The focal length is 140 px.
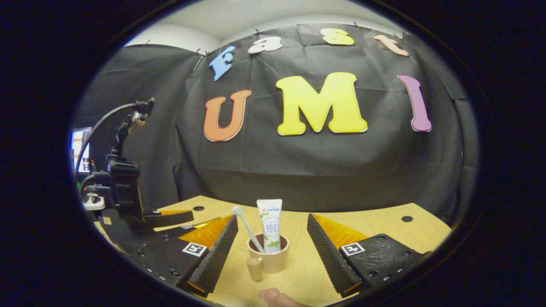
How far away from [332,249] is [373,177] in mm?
455

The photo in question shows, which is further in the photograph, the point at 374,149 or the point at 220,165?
the point at 220,165

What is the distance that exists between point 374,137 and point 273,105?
0.441 metres

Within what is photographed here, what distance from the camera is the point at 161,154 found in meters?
0.708

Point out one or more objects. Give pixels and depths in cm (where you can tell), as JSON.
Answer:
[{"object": "toothbrush", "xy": [247, 228]}, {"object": "cup", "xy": [269, 255], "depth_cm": 17.7}, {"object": "counter", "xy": [384, 228]}]

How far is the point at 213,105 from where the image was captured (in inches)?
27.56

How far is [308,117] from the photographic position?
503 mm

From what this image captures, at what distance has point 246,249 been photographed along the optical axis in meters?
0.277

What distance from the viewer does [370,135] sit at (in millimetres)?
398

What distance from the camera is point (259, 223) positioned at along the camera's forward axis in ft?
1.420

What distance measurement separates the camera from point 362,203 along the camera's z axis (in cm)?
41.4

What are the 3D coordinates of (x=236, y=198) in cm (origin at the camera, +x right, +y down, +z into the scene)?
(-17.7, 21.6, 59.1)

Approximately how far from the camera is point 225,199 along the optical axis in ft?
2.019

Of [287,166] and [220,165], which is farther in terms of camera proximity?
[220,165]

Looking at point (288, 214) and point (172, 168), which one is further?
point (172, 168)

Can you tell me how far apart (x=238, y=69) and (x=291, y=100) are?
18.68 inches

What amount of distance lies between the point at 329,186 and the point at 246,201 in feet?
1.174

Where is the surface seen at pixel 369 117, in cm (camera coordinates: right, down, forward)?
(35.3, -16.7, 40.0)
